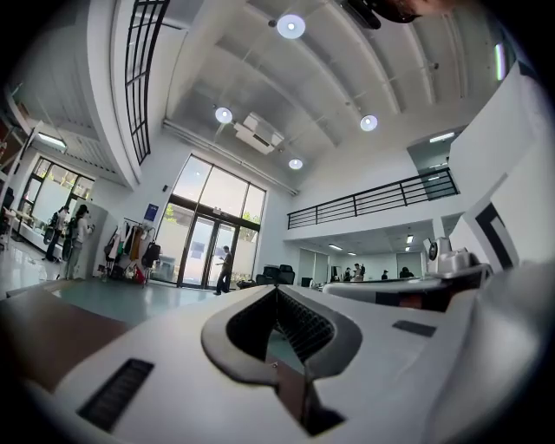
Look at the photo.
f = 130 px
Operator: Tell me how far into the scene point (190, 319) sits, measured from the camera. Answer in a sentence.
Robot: It's roughly 2.2 inches from the lens.
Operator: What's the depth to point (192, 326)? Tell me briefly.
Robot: Around 2.0 inches.
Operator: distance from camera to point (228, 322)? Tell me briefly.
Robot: Depth: 2.4 inches.
